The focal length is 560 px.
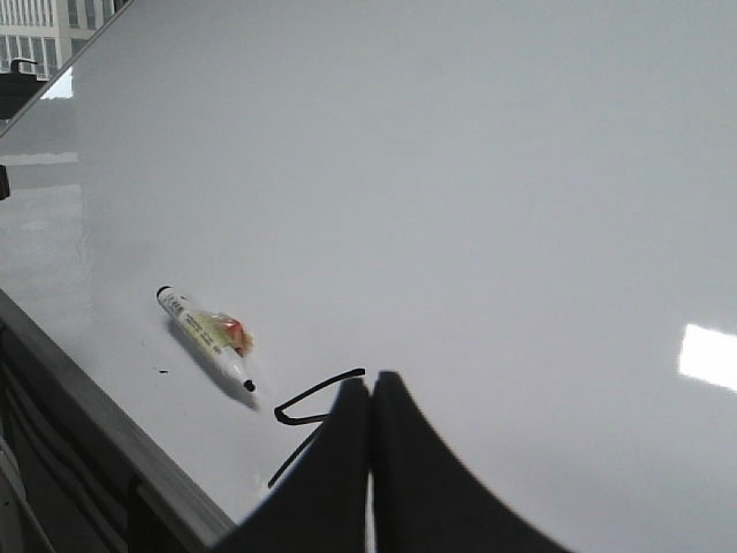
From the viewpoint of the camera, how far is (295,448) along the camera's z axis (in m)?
0.33

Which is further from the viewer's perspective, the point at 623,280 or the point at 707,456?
the point at 623,280

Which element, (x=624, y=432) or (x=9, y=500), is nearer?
(x=624, y=432)

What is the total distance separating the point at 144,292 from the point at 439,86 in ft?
0.96

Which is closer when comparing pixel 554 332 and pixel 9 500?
pixel 554 332

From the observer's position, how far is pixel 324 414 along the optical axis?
0.34 m

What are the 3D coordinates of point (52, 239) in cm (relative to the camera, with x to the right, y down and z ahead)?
(-32.6, -2.6, 57.9)

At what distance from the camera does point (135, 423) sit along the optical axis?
39.0cm

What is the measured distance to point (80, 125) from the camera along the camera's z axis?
2.278 feet

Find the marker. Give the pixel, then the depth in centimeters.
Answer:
[206, 334], 37.6 centimeters

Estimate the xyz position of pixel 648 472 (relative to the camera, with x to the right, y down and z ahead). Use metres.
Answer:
(0.123, 0.093, 0.253)

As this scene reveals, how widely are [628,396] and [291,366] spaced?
198 millimetres

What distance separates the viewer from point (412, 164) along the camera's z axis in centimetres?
42.0

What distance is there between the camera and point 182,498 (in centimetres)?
33.9

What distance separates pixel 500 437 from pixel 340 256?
0.17 metres

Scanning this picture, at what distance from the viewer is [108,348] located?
17.56 inches

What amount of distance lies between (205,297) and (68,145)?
0.38 metres

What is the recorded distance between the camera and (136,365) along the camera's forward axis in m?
0.42
